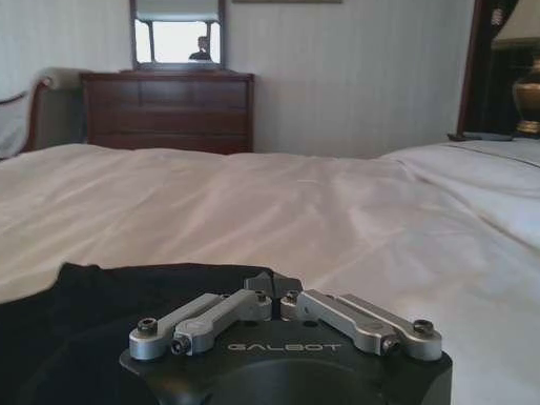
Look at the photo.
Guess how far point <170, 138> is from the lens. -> 2.8 m
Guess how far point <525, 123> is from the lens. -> 2.0 m
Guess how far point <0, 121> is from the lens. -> 3.0 m
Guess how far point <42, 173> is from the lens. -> 1.0 m
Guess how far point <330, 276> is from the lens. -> 0.5 m
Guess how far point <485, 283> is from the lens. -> 0.5 m
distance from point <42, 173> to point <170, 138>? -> 1.8 m
